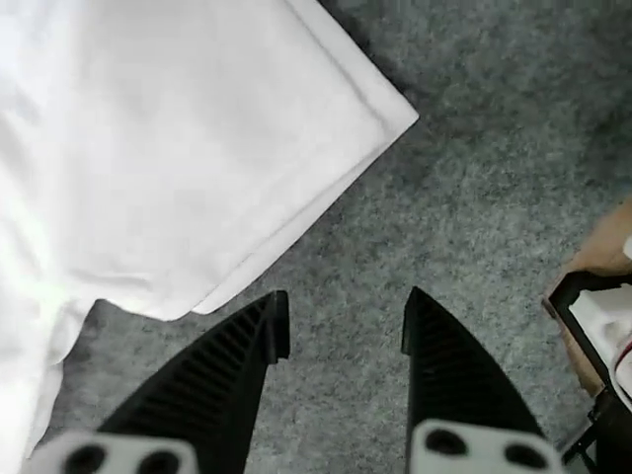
Less than 32cm between the lens and the surface at <407, 268>?
Answer: Yes.
So how far is the brown box at <602, 257> from the surface at <141, 224>?
Answer: About 18.2cm.
does the surface at <244, 404> sit closer to the lens than the surface at <452, 90> does
Answer: Yes.
how far apart the surface at <256, 140> and the surface at <452, 90>
Answer: About 7.2cm.
Checking: how far is the surface at <145, 171> from my camera right now?
Answer: About 16.8cm.
